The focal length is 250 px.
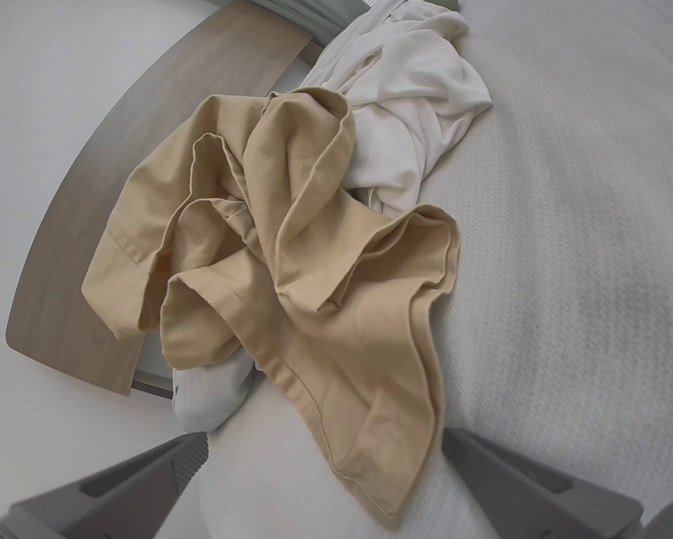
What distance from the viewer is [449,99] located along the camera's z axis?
126 millimetres

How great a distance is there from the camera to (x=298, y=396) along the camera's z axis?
0.129 m

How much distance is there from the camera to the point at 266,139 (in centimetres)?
13.1

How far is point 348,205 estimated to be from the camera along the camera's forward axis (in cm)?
13.4

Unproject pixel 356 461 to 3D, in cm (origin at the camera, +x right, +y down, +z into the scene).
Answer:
(0.9, 7.4, 8.2)

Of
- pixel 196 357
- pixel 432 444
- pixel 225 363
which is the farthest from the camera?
pixel 225 363

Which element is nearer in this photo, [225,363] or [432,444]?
[432,444]

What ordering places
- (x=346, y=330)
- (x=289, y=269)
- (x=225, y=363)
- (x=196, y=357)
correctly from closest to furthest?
(x=346, y=330)
(x=289, y=269)
(x=196, y=357)
(x=225, y=363)

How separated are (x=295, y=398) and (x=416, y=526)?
0.292ft

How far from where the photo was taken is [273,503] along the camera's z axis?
109mm

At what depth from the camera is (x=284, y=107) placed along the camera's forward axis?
0.422 feet

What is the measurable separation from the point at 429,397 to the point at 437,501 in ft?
0.126

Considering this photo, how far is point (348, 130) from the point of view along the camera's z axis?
0.434 ft

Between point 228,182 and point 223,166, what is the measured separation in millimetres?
13

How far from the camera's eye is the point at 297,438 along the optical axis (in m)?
0.122

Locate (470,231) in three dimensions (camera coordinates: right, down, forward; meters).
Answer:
(0.057, -0.017, 0.103)

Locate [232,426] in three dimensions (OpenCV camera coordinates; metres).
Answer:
(-0.091, 0.134, 0.184)

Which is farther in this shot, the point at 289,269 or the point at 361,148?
the point at 361,148

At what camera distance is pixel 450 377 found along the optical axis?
80mm

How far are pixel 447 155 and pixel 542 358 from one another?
0.113 metres

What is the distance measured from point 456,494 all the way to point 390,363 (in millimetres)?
49

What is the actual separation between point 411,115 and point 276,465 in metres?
0.223

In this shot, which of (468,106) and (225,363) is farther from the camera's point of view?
(225,363)
